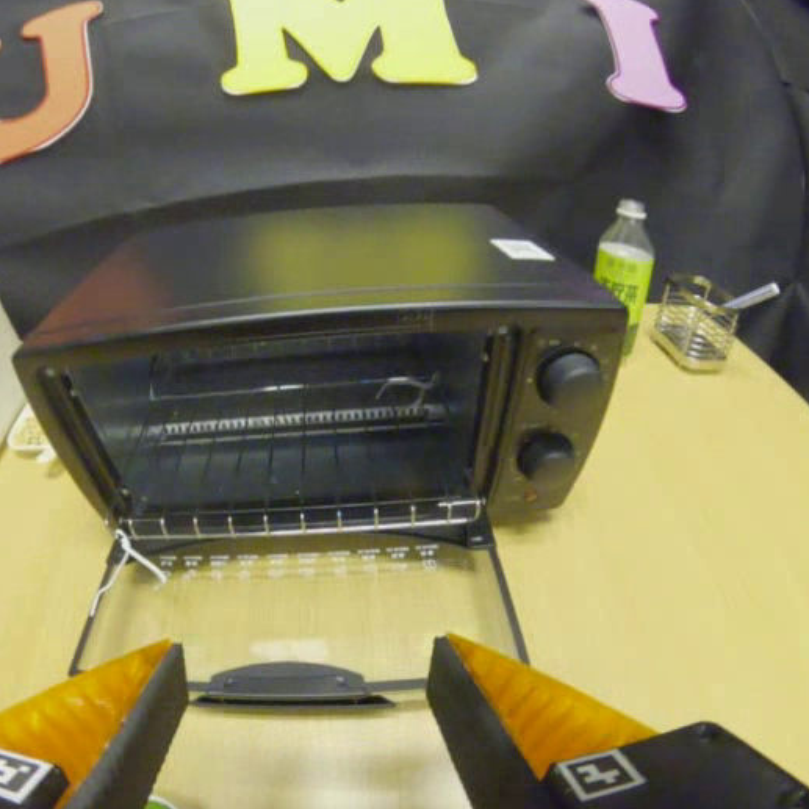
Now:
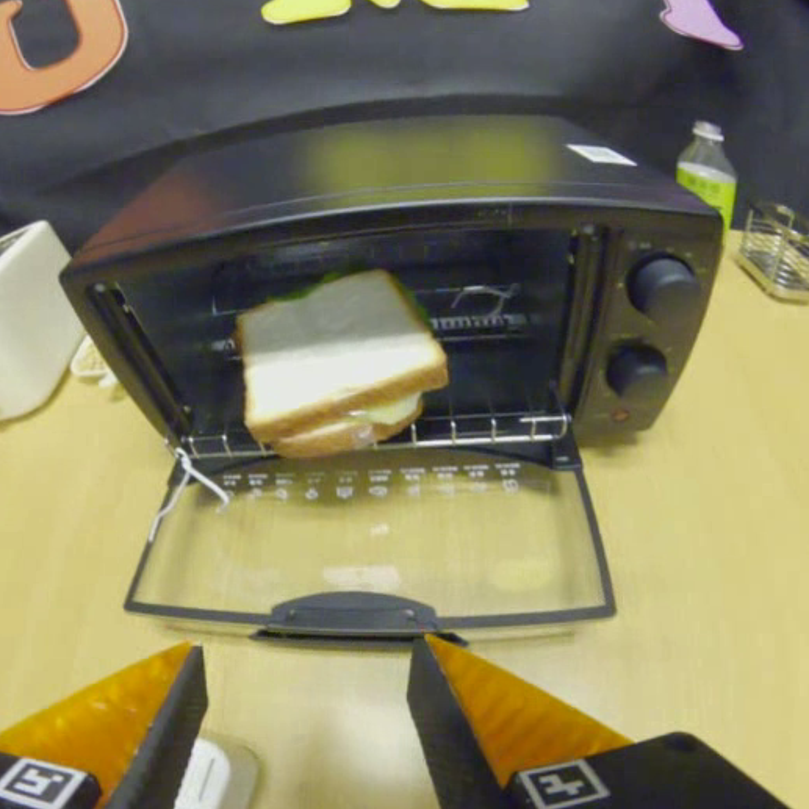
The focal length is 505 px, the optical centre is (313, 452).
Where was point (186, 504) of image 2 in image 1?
[125, 582]
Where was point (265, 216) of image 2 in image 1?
[208, 315]
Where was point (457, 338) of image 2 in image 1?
[381, 428]
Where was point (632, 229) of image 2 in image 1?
[543, 327]
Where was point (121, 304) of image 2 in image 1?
[68, 388]
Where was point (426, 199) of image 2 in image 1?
[357, 305]
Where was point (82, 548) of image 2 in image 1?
[21, 619]
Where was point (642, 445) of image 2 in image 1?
[553, 521]
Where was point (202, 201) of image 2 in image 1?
[149, 292]
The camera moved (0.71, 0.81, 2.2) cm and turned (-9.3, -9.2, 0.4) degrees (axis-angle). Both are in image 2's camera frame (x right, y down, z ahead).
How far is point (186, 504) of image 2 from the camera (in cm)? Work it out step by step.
In image 1: (125, 582)
Lens distortion: too large to triangulate
Depth by eye ≈ 33.3 cm
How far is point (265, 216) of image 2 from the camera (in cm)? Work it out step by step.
In image 1: (208, 315)
Lens distortion: too large to triangulate
Depth by eye ≈ 20.2 cm
